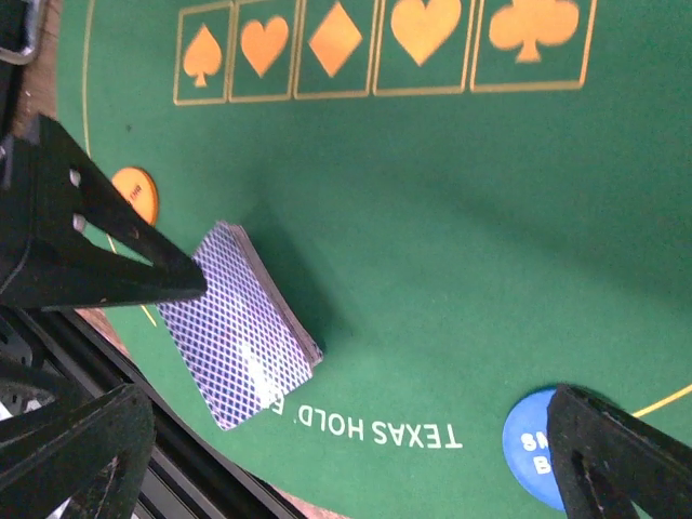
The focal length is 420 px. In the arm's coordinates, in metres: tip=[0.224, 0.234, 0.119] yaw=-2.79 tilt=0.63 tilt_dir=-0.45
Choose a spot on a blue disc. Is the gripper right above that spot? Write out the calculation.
Blue disc: pixel (524, 433)
Going straight down, the gripper lands at: (456, 337)
Gap right in the picture ≈ 0.028 m
Gap up in the picture ≈ -0.036 m
Picture right, in the arm's axes = (cos(yaw), sin(yaw)) = (cos(-2.79), sin(-2.79)) = (-0.939, -0.344)
Picture up, in the arm's axes = (-sin(yaw), cos(yaw)) = (0.344, -0.939)
Move = gap right × picture right + gap up × picture up = 0.028 × (-0.939, -0.344) + (-0.036) × (0.344, -0.939) = (-0.039, 0.024) m
Goal = tip + move = (0.224, 0.234) + (-0.039, 0.024) = (0.185, 0.258) m
Distance to move = √((-0.039)² + 0.024²) = 0.046 m
Lined up (within 0.02 m)? 0.046 ≥ 0.02, so no
